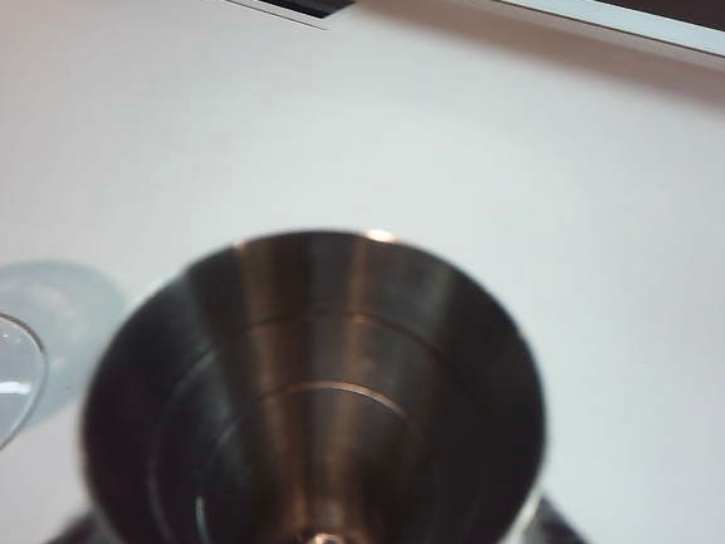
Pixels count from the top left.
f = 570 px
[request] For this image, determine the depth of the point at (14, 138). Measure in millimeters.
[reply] approx. 305mm
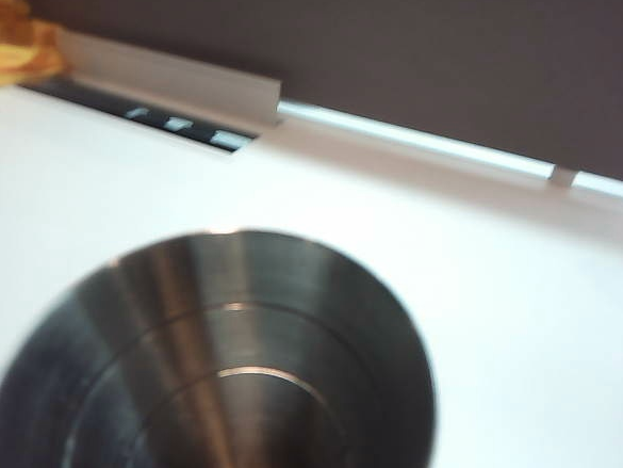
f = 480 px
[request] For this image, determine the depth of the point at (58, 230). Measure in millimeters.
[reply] approx. 383mm
